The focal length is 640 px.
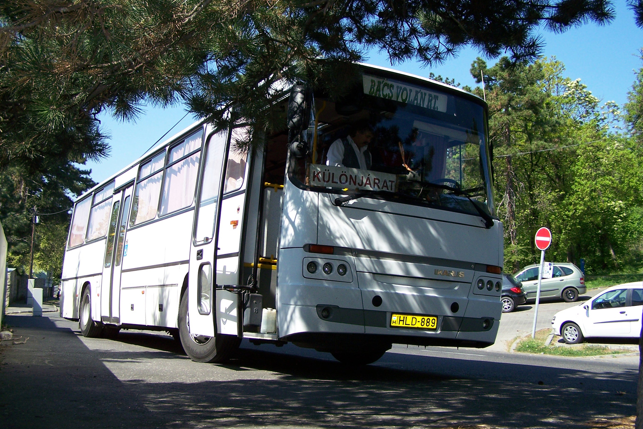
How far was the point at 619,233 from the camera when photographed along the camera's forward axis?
5451 cm

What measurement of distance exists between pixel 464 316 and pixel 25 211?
4750 cm

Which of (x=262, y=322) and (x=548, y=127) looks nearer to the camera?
(x=262, y=322)

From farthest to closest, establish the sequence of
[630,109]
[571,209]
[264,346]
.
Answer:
1. [571,209]
2. [630,109]
3. [264,346]

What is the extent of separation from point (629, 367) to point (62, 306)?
603 inches

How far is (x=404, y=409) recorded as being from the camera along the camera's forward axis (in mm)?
5690

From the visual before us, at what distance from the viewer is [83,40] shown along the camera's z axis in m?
5.13

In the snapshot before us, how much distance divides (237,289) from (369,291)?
1772 mm

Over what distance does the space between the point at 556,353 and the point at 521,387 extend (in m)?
8.16

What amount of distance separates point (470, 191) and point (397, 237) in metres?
1.29

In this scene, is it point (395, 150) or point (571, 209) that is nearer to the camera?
point (395, 150)

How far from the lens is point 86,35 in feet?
16.5

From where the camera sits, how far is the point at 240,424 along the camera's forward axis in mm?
4954

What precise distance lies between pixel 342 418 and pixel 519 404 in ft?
6.15

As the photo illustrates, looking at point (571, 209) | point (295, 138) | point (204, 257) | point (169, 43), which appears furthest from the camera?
point (571, 209)

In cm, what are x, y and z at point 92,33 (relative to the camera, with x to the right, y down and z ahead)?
(-178, -141, 500)

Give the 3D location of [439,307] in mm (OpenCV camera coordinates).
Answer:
(1349, 1061, 7325)

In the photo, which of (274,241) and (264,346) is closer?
(274,241)

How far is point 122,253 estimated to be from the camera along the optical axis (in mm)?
13065

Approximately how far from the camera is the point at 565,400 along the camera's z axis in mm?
6413

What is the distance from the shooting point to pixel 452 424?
16.4 ft

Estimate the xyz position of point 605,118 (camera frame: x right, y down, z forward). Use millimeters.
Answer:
(24786, -8401, 55914)

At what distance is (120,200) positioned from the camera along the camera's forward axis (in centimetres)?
1441
